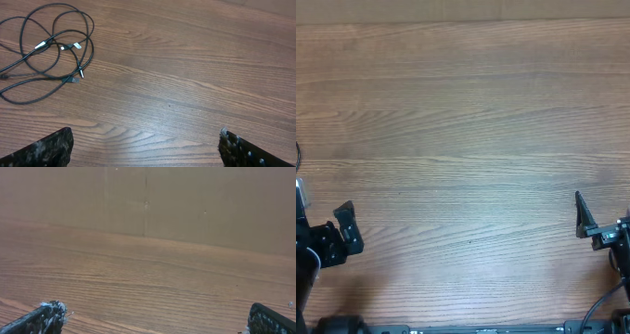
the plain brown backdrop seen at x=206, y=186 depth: 54.6cm
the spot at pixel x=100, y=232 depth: 67.8cm
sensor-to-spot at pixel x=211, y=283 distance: 42.6cm
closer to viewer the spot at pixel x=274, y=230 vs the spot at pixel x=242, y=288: the spot at pixel x=242, y=288
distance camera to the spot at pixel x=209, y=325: 32.1cm
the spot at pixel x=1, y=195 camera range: 74.6cm
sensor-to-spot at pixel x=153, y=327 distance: 31.8cm
